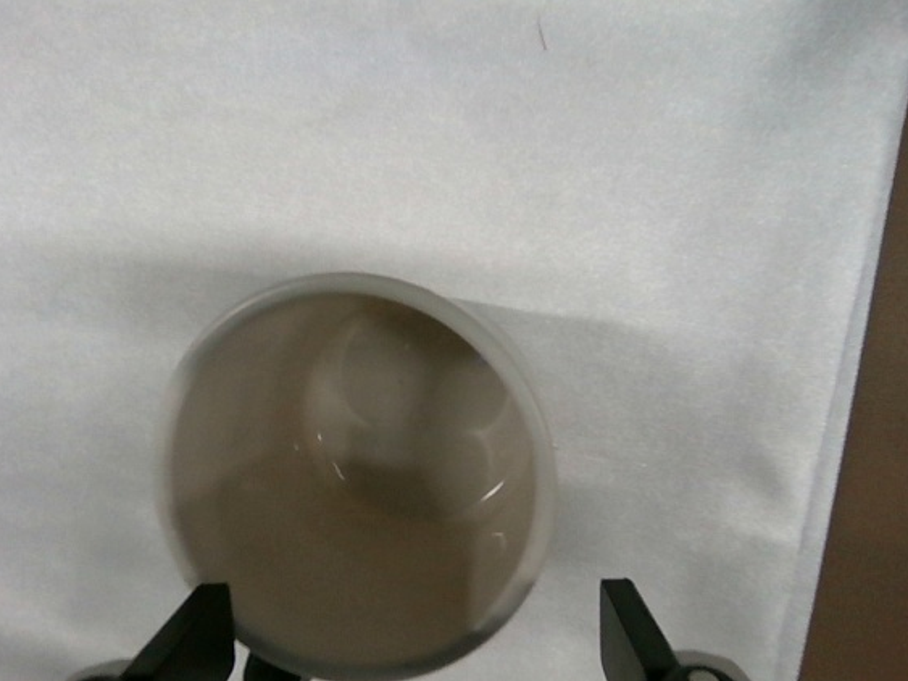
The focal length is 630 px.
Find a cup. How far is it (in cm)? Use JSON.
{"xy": [360, 480], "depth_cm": 21.3}
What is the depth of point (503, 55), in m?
0.205
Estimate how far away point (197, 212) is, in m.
0.225
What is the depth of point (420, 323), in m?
0.209
